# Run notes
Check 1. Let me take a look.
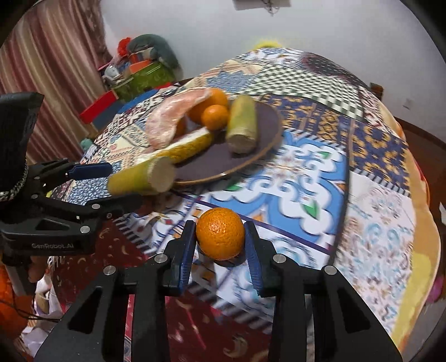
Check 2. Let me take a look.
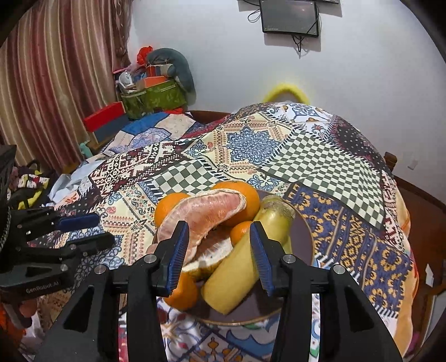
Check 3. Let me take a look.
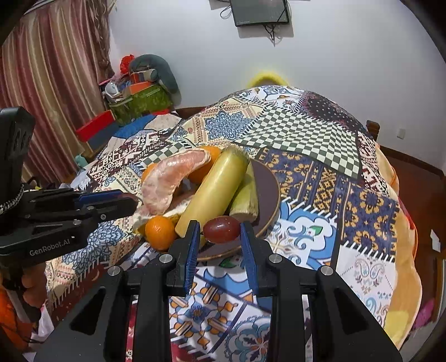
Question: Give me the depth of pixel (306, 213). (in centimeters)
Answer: 19.3 cm

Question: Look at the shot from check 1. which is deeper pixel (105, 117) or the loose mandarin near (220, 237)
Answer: pixel (105, 117)

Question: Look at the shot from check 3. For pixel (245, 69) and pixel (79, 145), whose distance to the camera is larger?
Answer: pixel (79, 145)

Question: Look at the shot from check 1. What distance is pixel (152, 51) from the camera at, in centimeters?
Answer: 115.8 cm

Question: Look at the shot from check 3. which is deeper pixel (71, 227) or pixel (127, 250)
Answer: pixel (127, 250)

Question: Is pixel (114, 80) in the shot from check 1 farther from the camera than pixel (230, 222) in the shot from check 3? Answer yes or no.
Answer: yes

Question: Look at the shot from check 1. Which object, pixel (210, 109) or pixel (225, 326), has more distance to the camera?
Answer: pixel (210, 109)

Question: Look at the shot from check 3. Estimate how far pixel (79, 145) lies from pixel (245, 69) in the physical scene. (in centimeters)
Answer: 174.5 cm

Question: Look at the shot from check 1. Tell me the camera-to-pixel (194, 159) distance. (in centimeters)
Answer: 21.2 cm

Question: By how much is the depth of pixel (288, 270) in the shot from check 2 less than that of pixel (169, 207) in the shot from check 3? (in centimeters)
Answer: 13.5 cm

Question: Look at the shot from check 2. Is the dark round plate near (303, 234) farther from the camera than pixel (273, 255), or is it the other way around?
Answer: the dark round plate near (303, 234)

